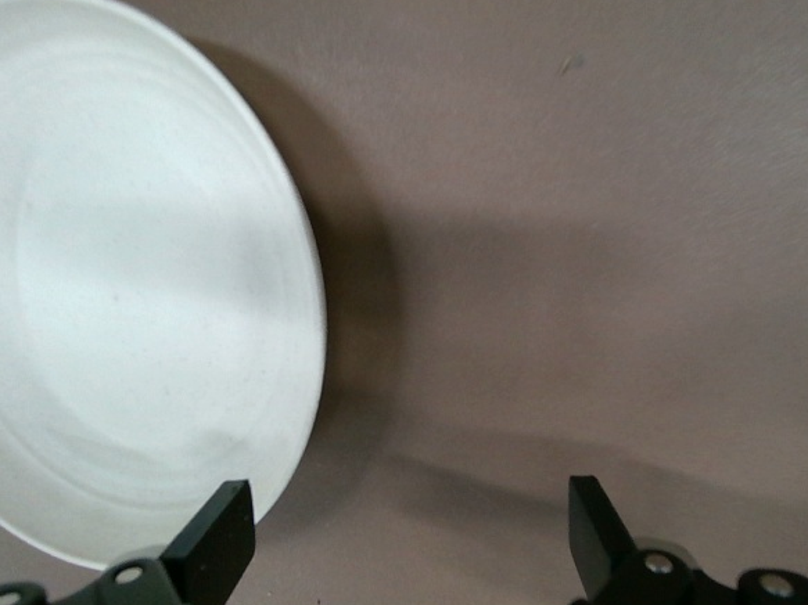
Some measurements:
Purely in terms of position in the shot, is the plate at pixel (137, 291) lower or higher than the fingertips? higher
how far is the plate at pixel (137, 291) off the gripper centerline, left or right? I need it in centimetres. left by 10.5
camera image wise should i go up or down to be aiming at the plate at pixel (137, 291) up
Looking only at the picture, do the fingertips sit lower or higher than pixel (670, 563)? higher
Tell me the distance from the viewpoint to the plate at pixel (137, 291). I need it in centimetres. 20.0
